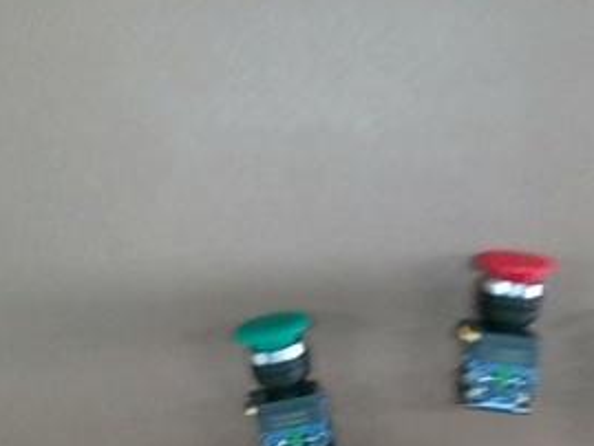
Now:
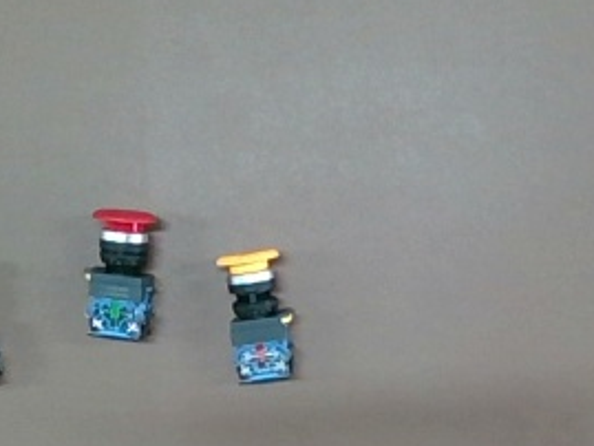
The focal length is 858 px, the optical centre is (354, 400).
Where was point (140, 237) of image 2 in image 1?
[537, 289]
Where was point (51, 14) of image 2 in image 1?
[430, 3]
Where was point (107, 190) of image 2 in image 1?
[477, 226]
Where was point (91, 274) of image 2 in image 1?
[476, 334]
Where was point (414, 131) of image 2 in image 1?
out of view
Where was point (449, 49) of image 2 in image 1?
out of view
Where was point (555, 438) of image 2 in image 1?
out of view
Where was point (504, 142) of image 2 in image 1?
out of view
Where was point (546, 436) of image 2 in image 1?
out of view
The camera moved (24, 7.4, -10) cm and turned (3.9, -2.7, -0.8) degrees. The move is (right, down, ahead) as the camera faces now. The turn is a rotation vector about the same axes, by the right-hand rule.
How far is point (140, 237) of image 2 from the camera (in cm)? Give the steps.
Match in image 1: (537, 289)
Lens distortion: small
Corrected for the turn = (537, 289) rotated by (-3.9, 2.7, 0.8) degrees = (580, 350)
Parallax in x = 580 − 140 = 440 px
Pixels from centre = 580 − 354 = 226 px
Depth = (focal length × move right − pixels from centre × move ahead) / parallax = (858 × 24 − 226 × (-10)) / 440 = (20592 − (-2260)) / 440 = 22852 / 440 = 51.9 cm
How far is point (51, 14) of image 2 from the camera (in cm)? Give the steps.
Match in image 1: (430, 3)
Lens distortion: small
Corrected for the turn = (430, 3) rotated by (-3.9, 2.7, 0.8) degrees = (473, 71)
Parallax in x = 473 − 51 = 422 px
Pixels from centre = 473 − 354 = 119 px
Depth = (focal length × move right − pixels from centre × move ahead) / parallax = (858 × 24 − 119 × (-10)) / 422 = (20592 − (-1190)) / 422 = 21782 / 422 = 51.6 cm
